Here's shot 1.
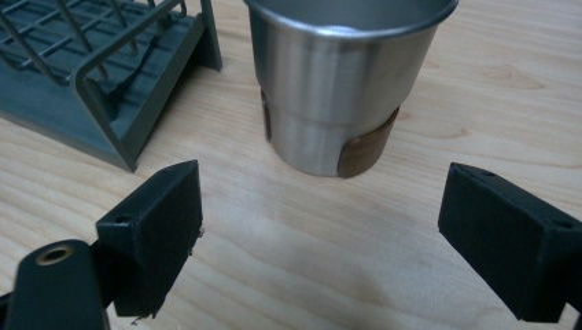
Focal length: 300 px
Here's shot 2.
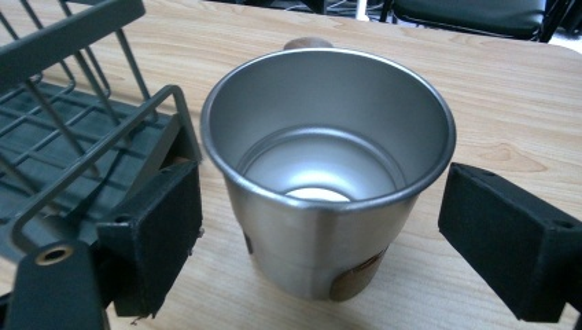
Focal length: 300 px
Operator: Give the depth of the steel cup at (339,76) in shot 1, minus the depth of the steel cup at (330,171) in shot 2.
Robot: -4.5 centimetres.
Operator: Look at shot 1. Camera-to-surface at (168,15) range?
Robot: About 16.9 centimetres.
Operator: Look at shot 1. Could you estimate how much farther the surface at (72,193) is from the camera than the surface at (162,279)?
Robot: About 8.0 centimetres.
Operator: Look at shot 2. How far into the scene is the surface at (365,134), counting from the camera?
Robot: About 13.0 centimetres.
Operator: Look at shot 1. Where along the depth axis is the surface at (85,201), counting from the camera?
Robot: About 14.7 centimetres.
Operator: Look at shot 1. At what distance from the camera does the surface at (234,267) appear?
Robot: About 12.9 centimetres.
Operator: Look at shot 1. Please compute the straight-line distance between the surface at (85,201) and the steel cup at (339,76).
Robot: About 13.6 centimetres.
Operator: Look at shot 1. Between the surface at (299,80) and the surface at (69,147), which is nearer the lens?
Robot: The surface at (299,80).
